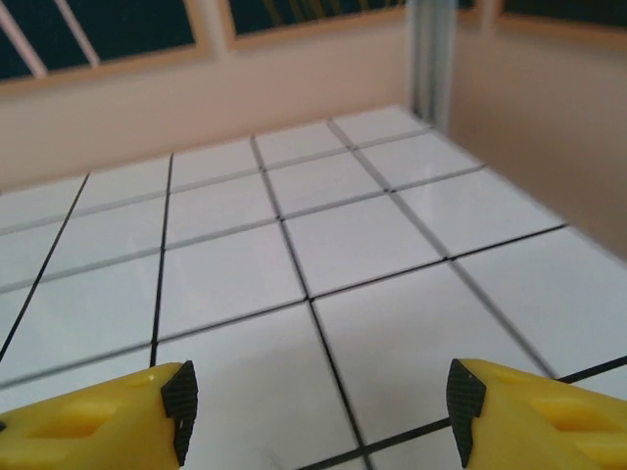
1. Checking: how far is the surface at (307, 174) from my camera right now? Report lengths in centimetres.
about 38.9 cm
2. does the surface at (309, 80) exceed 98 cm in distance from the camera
no
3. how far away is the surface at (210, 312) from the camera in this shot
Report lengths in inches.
about 10.0 in
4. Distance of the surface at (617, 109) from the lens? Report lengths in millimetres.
about 280 mm
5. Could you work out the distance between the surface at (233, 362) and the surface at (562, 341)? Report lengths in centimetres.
about 18.0 cm
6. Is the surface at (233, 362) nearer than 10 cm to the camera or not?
no
